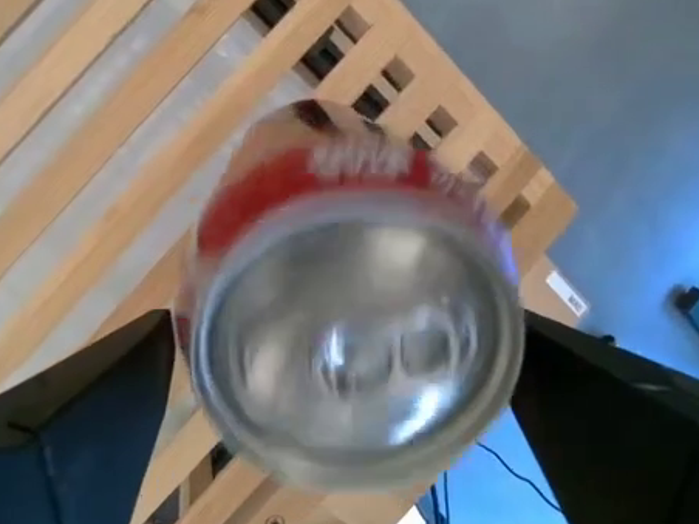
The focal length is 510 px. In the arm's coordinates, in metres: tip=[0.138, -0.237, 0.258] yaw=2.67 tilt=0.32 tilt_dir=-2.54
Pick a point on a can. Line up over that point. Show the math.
Can: at (348, 314)
Spot straight below the gripper: (338, 339)
Gap right in the picture ≈ -0.003 m
Gap up in the picture ≈ 0.010 m
Picture right, in the arm's axes = (cos(yaw), sin(yaw)) = (cos(2.67), sin(2.67)) = (-0.891, 0.454)
Picture up, in the arm's axes = (-sin(yaw), cos(yaw)) = (-0.454, -0.891)
Move = gap right · picture right + gap up · picture up = -0.003 · (-0.891, 0.454) + 0.010 · (-0.454, -0.891) = (-0.002, -0.010) m
New position = tip + move = (0.138, -0.237) + (-0.002, -0.010) = (0.136, -0.247) m
Distance to move = √((-0.002)² + (-0.010)²) = 0.010 m
Lined up before the move (within 0.02 m)? 0.010 < 0.02, so yes
